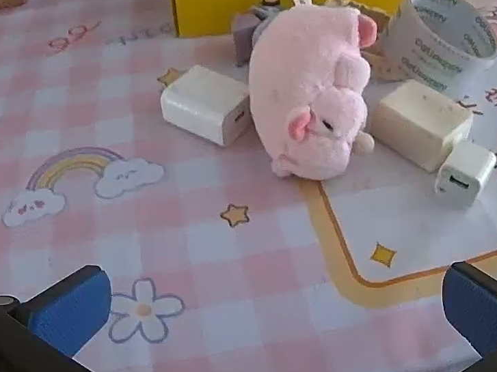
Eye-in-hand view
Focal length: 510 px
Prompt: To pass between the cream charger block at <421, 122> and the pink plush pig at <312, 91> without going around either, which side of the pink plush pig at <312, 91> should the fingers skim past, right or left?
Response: right

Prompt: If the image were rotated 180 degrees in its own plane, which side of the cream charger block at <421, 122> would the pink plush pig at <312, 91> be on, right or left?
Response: right

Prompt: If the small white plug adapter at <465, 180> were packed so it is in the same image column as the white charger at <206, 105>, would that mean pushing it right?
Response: no

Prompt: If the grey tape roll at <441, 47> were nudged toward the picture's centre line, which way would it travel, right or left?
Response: left

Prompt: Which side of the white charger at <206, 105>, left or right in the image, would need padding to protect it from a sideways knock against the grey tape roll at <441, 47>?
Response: right

